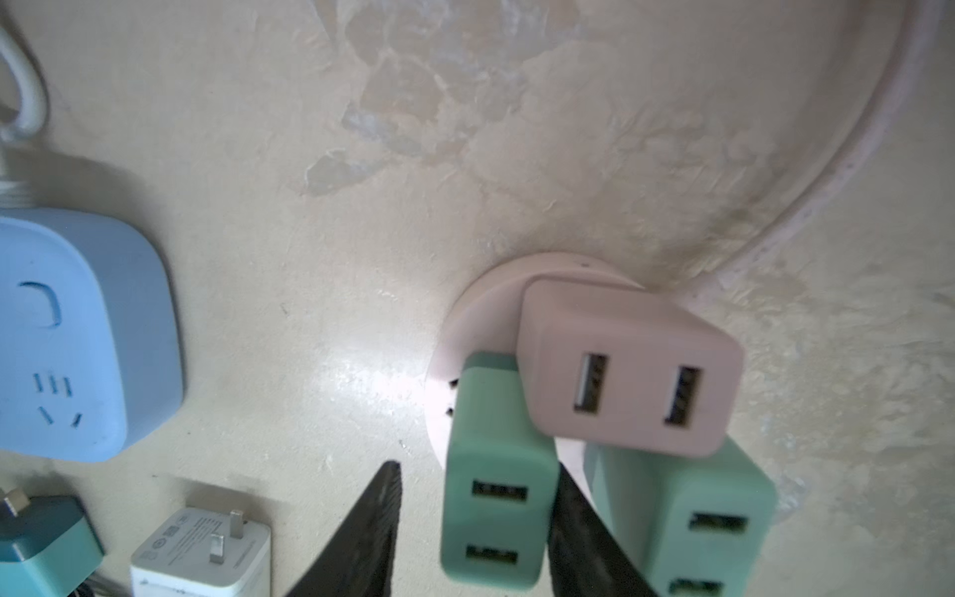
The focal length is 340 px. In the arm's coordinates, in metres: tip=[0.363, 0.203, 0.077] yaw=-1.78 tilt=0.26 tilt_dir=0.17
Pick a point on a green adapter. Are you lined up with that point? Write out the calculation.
Green adapter: at (502, 475)
Going straight down, the gripper lands at: (468, 486)
Gap right in the image ≈ 0.010 m
Gap up in the image ≈ 0.017 m
Image right, in the arm's axes = (cos(yaw), sin(yaw)) = (cos(-1.78), sin(-1.78)) = (-0.208, -0.978)
Image up, in the arm's axes = (-sin(yaw), cos(yaw)) = (0.978, -0.208)
Move = gap right * image right + gap up * image up = 0.010 * (-0.208, -0.978) + 0.017 * (0.978, -0.208) = (0.015, -0.013) m
Goal = tip + move = (0.363, 0.203) + (0.015, -0.013) = (0.378, 0.190) m
Distance to move = sqrt(0.015^2 + (-0.013)^2) = 0.01985 m
Lined up (within 0.02 m)? 0.01985 < 0.02, so yes
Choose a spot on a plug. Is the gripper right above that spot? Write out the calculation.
Plug: at (631, 371)
Going straight down, the gripper lands at: (468, 486)
Gap right in the image ≈ 0.035 m
Gap up in the image ≈ 0.041 m
Image right, in the arm's axes = (cos(yaw), sin(yaw)) = (cos(-1.78), sin(-1.78)) = (-0.208, -0.978)
Image up, in the arm's axes = (-sin(yaw), cos(yaw)) = (0.978, -0.208)
Move = gap right * image right + gap up * image up = 0.035 * (-0.208, -0.978) + 0.041 * (0.978, -0.208) = (0.033, -0.043) m
Goal = tip + move = (0.363, 0.203) + (0.033, -0.043) = (0.396, 0.160) m
Distance to move = sqrt(0.033^2 + (-0.043)^2) = 0.054 m
Lined up (within 0.02 m)? 0.054 >= 0.02, so no
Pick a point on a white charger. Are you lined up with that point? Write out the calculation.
White charger: at (207, 554)
Going straight down, the gripper lands at: (468, 486)
Gap right in the image ≈ -0.134 m
Gap up in the image ≈ -0.083 m
Image right, in the arm's axes = (cos(yaw), sin(yaw)) = (cos(-1.78), sin(-1.78)) = (-0.208, -0.978)
Image up, in the arm's axes = (-sin(yaw), cos(yaw)) = (0.978, -0.208)
Move = gap right * image right + gap up * image up = -0.134 * (-0.208, -0.978) + (-0.083) * (0.978, -0.208) = (-0.053, 0.148) m
Goal = tip + move = (0.363, 0.203) + (-0.053, 0.148) = (0.310, 0.351) m
Distance to move = sqrt((-0.053)^2 + 0.148^2) = 0.157 m
Lined up (within 0.02 m)? 0.157 >= 0.02, so no
